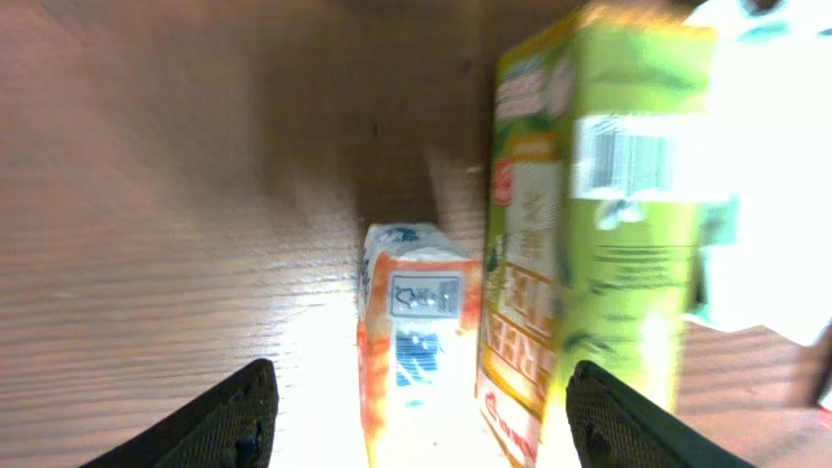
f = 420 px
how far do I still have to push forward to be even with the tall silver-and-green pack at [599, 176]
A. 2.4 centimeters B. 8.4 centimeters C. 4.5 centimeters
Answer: A
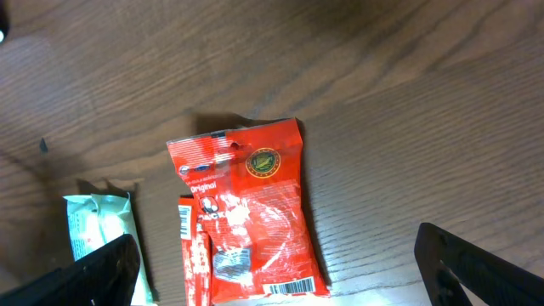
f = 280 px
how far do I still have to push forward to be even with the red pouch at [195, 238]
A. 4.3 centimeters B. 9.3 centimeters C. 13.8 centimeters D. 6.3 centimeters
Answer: C
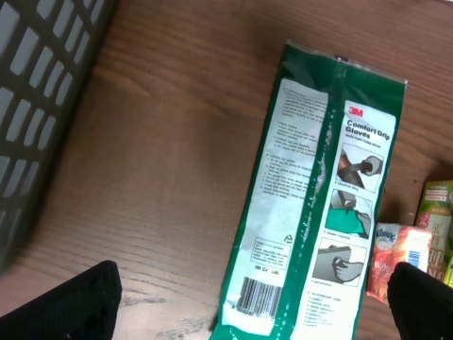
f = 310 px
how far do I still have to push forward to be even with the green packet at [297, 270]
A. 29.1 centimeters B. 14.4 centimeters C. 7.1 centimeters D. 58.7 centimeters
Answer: B
